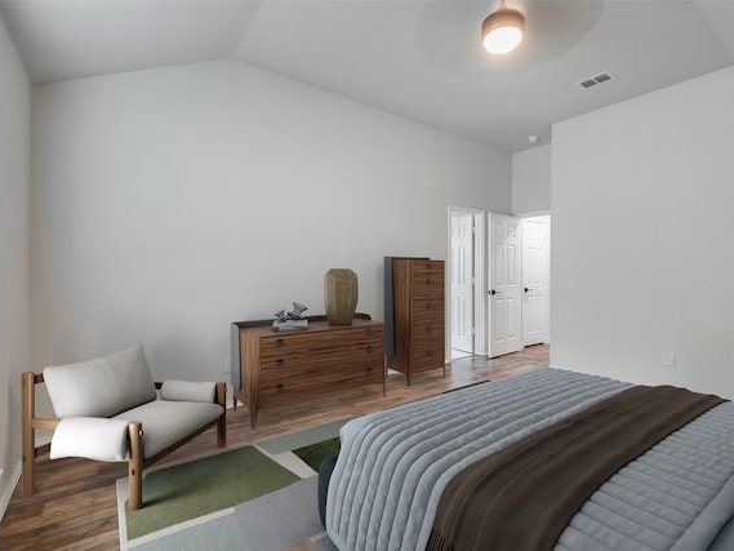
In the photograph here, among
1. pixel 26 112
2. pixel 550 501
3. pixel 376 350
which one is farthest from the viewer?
pixel 376 350

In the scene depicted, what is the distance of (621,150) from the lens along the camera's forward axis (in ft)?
12.9

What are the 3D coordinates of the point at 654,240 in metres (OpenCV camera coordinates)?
(2.76, -0.33, 3.70)

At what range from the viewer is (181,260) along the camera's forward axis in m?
3.31

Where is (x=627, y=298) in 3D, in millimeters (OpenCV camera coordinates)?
(2620, 235, 3894)

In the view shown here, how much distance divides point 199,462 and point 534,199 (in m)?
5.11

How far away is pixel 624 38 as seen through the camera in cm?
286

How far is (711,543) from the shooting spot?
0.94 meters

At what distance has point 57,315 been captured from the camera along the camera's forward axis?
2.89 metres

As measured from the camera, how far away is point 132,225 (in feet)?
10.3

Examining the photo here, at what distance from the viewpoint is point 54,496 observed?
2202mm

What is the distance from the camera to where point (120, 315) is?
3092 mm

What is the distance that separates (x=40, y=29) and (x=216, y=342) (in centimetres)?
232

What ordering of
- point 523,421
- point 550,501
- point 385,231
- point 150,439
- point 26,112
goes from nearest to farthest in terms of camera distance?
1. point 550,501
2. point 523,421
3. point 150,439
4. point 26,112
5. point 385,231

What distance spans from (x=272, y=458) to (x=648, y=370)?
355cm

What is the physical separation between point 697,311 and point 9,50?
17.3 feet

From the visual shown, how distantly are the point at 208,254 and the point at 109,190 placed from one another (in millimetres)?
830

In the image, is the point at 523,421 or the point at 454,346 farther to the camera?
the point at 454,346

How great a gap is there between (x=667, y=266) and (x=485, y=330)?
7.74 ft

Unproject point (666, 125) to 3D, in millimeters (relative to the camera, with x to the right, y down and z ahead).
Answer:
(2804, -1399, 3615)

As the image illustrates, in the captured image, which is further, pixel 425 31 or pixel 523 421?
pixel 425 31

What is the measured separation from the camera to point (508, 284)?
5.74 metres

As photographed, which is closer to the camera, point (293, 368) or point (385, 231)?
point (293, 368)
